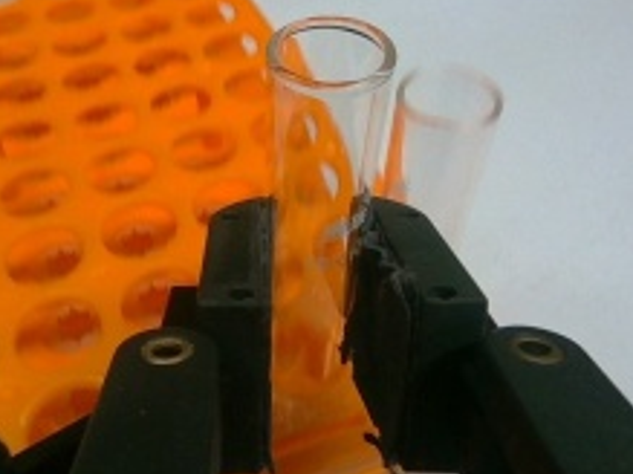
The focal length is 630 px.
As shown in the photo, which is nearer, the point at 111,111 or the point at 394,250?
the point at 394,250

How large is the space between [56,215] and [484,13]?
241mm

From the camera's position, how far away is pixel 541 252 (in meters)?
0.210

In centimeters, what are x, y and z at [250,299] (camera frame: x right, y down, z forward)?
(-0.8, 0.7, 7.1)

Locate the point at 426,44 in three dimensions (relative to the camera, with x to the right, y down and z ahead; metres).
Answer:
(0.049, -0.087, 0.290)

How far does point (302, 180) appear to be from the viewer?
0.071m

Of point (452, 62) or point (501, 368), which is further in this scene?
point (452, 62)

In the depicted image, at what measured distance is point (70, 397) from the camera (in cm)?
11.8

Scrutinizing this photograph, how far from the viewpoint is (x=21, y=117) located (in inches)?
6.78

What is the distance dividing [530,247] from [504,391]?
0.514 feet

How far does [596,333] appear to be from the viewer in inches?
7.47

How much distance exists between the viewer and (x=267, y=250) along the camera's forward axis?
0.080 m

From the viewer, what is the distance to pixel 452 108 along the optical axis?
3.94 inches

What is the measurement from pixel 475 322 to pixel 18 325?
0.321 feet

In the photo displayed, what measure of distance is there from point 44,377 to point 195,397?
0.074 metres

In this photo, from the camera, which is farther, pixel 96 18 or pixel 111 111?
pixel 96 18

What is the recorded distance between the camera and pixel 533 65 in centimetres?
28.2

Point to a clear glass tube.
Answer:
[330,157]

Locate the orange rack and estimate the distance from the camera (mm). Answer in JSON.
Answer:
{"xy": [62, 218], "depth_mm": 147}
